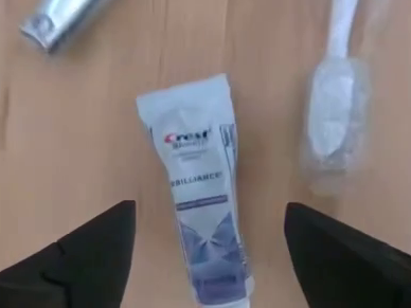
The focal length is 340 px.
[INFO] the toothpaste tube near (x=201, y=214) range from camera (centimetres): 11.6
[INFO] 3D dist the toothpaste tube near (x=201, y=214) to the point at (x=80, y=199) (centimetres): 5.7
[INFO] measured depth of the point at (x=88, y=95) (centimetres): 13.9
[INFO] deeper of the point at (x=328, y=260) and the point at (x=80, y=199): point at (x=80, y=199)
